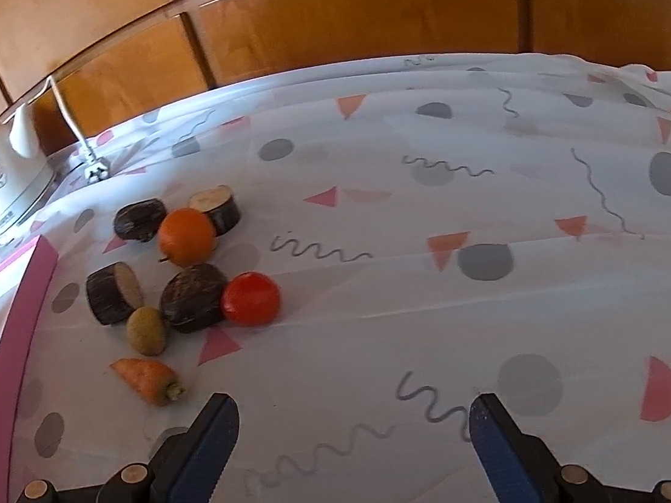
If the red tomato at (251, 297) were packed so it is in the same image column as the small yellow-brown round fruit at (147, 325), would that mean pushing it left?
Yes.
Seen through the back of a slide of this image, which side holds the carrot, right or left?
Right.
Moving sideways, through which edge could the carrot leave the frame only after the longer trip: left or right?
Right.
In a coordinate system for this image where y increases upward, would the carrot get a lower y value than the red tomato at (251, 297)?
Yes.
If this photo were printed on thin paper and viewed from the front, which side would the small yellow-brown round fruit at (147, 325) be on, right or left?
Left.
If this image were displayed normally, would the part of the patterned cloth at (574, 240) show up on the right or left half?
Right.
